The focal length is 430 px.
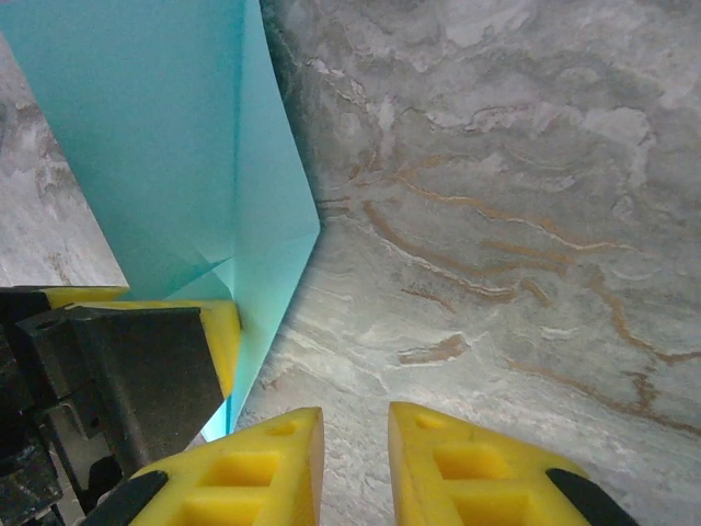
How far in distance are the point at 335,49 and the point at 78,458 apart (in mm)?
144

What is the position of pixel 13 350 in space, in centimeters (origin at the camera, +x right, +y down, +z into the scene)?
(-9.1, 2.3, 11.3)

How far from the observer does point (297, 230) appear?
0.15 metres

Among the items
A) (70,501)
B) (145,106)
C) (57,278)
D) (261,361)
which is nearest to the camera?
(70,501)

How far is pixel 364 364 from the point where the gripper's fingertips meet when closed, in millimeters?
51

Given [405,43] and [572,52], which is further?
[405,43]

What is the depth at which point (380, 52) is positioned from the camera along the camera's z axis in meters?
0.12

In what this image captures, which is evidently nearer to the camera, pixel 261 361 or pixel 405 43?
pixel 405 43

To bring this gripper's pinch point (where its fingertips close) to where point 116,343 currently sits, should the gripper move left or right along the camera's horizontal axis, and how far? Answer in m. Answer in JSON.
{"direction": "left", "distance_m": 0.069}

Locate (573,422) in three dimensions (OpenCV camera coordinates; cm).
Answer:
(5.4, 3.9, 10.4)

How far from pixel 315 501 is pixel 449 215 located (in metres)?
0.08

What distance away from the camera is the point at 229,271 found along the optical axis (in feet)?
0.59

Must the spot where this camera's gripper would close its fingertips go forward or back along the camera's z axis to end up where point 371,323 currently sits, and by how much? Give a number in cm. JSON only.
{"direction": "forward", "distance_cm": 4.7}

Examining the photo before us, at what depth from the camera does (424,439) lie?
0.07 metres

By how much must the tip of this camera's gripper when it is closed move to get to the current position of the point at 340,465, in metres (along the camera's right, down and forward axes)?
(-0.005, 0.039, 0.064)

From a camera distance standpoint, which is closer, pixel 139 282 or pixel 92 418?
pixel 92 418

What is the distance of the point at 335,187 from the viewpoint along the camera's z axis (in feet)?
0.47

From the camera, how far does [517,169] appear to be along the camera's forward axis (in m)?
0.10

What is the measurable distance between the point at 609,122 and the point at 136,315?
13.4cm

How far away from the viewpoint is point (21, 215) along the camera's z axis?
0.36m

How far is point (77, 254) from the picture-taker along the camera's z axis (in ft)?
0.97

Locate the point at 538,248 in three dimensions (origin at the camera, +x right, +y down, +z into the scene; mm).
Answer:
(46, -4, 104)

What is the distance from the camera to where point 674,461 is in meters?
0.09

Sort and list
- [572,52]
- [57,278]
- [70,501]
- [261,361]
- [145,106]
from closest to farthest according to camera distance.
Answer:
[572,52] → [70,501] → [145,106] → [261,361] → [57,278]

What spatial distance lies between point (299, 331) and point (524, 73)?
112 millimetres

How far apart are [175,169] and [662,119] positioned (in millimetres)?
148

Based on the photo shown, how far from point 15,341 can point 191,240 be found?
0.07 metres
